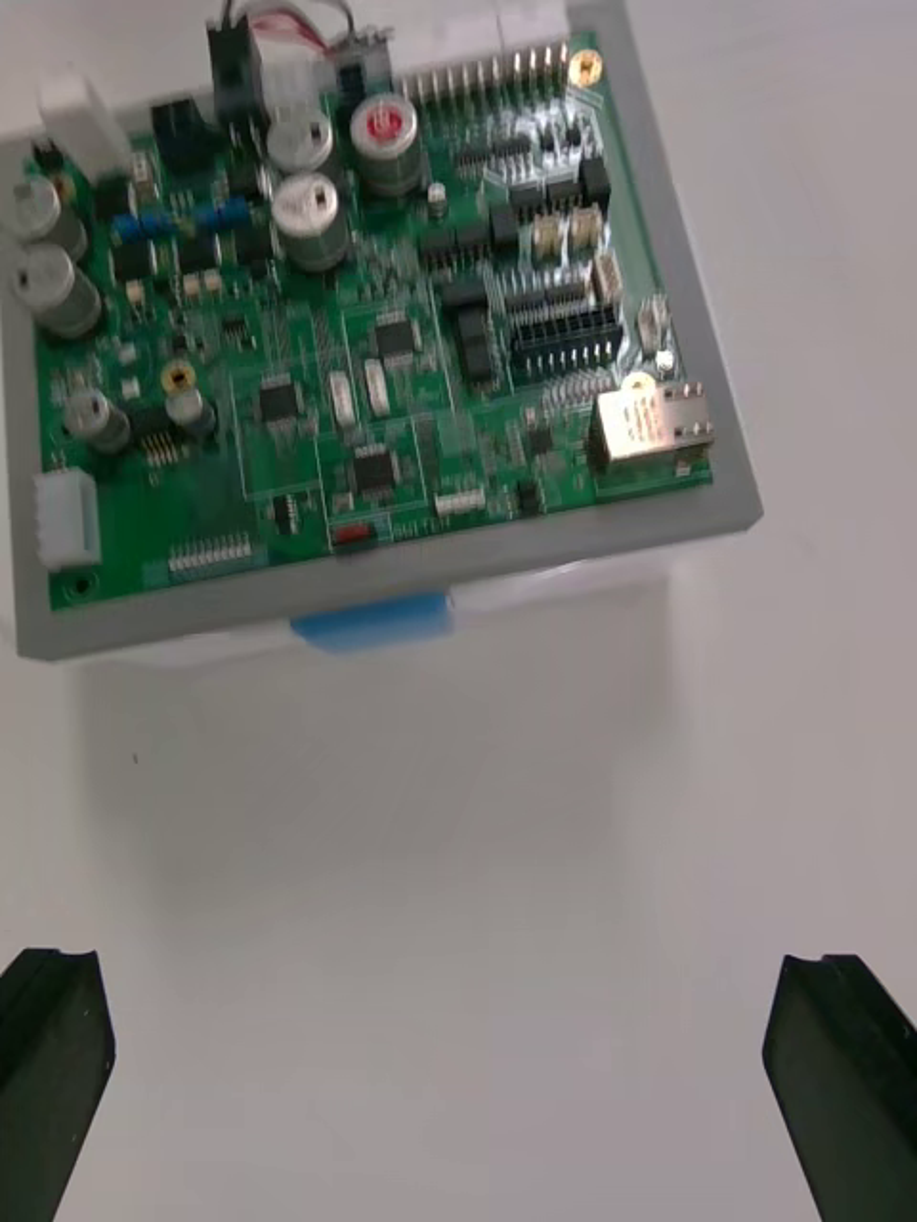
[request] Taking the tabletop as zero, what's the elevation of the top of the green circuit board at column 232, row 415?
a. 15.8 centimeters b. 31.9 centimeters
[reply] a.
